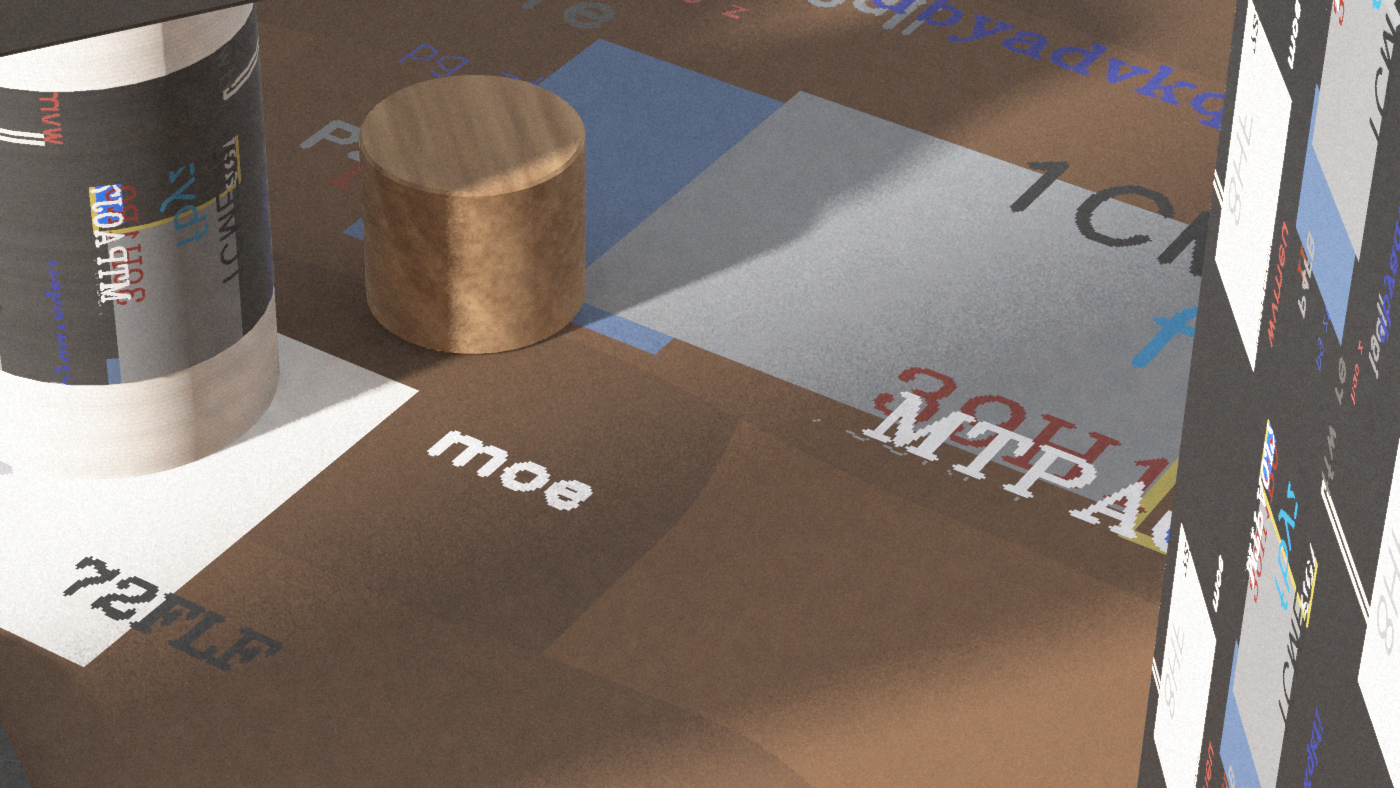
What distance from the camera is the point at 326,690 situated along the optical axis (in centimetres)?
41.4

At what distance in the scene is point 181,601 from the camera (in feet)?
1.402

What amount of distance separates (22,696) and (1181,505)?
0.165m

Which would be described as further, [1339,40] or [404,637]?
[404,637]

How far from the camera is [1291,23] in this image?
0.856ft

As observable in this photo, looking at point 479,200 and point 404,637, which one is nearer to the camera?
point 404,637

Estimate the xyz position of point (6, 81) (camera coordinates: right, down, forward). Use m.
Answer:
(-0.082, -0.037, 0.412)

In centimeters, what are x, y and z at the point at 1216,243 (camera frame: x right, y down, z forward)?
(4.3, -1.3, 28.9)

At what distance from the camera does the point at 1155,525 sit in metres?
0.443

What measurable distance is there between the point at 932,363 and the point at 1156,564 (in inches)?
1.96

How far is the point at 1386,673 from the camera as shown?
239mm

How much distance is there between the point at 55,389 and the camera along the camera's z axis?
0.439 metres

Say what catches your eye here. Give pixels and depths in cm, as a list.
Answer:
- cylinder (474, 213): 45.6 cm

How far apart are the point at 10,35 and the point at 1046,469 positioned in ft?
0.662

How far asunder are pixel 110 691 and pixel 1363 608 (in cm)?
20.7

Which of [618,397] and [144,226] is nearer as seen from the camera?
[144,226]

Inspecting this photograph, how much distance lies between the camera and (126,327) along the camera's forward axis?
43.3cm

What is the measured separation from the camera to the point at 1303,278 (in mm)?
259
